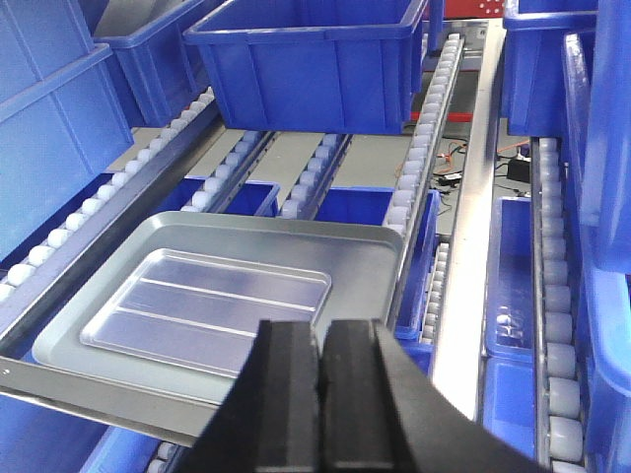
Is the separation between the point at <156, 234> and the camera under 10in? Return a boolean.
false
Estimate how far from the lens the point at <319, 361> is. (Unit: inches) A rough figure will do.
4in
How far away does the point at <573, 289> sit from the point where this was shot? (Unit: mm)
473mm
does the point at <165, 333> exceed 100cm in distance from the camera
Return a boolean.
false
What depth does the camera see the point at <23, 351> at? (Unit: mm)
524mm
